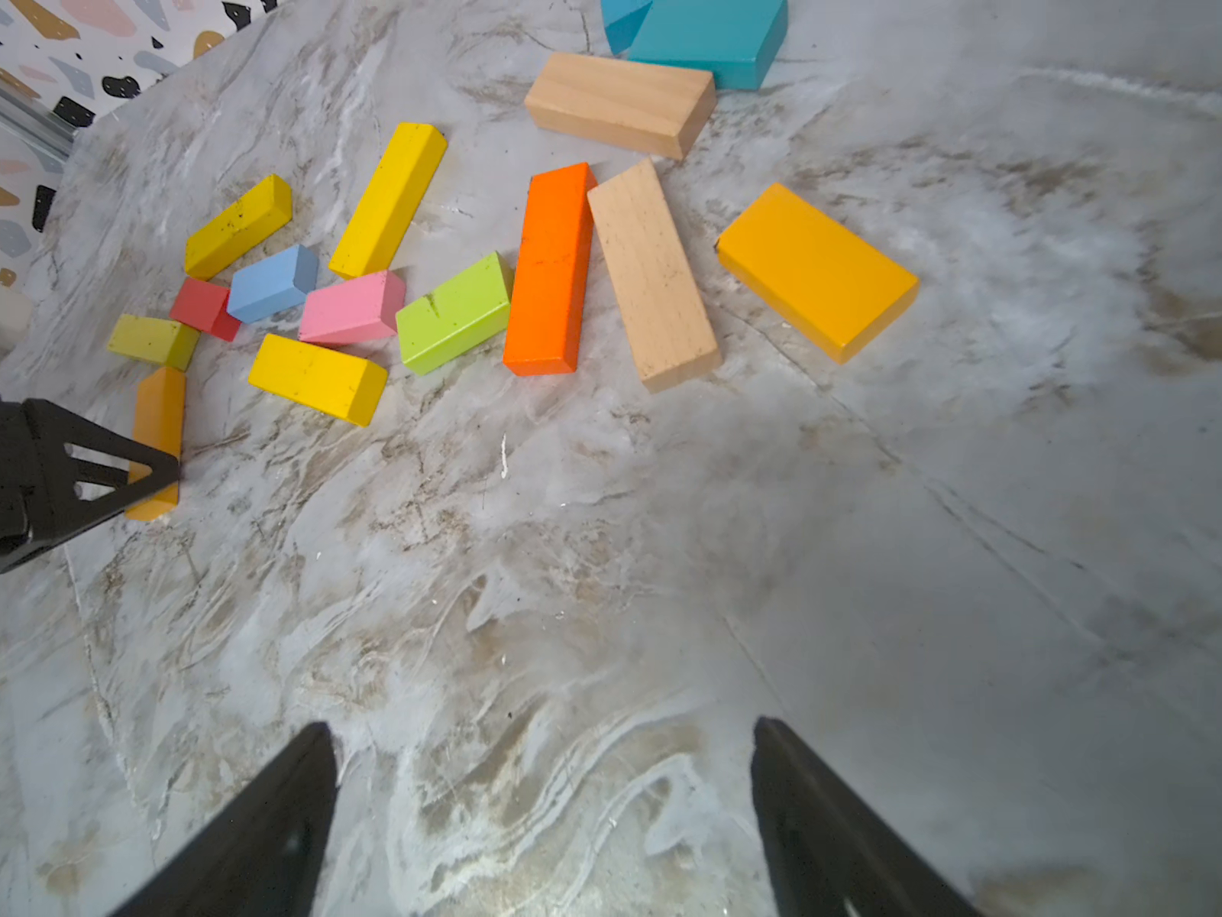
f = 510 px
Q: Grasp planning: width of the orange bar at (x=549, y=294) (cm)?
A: Somewhere near 3.1 cm.
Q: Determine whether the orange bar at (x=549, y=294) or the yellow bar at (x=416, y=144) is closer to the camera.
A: the orange bar
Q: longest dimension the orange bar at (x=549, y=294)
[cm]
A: About 9.0 cm.
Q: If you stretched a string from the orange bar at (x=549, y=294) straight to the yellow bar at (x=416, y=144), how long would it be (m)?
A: Just about 0.139 m.
